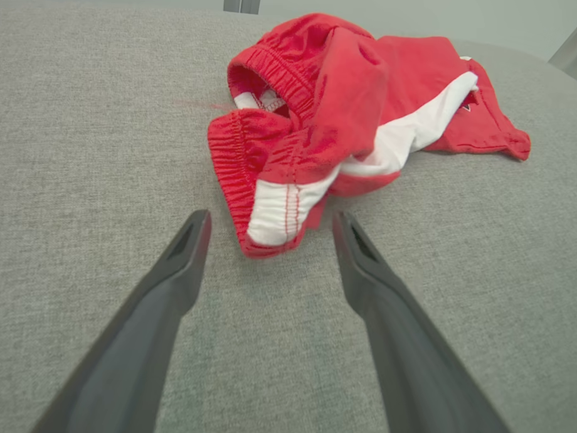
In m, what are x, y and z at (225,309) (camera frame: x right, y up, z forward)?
(-0.028, -0.042, 0.138)

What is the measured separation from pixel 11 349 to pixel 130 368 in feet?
0.298

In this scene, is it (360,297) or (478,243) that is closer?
(360,297)

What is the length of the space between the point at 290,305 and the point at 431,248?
9.5cm

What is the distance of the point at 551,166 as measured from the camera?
0.279 m

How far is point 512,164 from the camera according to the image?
0.854 feet

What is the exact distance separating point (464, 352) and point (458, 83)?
181 mm

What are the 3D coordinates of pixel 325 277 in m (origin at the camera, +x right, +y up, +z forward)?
(0.019, -0.031, 0.159)

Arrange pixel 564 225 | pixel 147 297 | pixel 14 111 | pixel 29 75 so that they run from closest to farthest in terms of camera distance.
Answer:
pixel 147 297
pixel 14 111
pixel 29 75
pixel 564 225

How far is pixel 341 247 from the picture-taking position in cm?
9.7

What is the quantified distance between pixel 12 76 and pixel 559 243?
394mm

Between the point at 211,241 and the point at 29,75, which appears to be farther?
the point at 29,75

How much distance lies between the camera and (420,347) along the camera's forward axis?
6.5 cm

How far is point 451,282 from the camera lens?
18.0 cm

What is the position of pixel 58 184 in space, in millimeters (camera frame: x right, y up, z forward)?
(-118, 16, 146)

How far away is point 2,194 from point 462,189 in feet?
0.910

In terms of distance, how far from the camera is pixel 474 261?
0.192m

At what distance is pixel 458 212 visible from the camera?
0.210m

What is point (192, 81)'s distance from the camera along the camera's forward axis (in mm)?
220

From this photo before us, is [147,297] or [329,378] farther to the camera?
[329,378]

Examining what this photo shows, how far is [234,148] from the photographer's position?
0.145 metres

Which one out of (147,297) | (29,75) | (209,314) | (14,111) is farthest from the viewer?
(29,75)

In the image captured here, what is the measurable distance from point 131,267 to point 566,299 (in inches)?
10.04
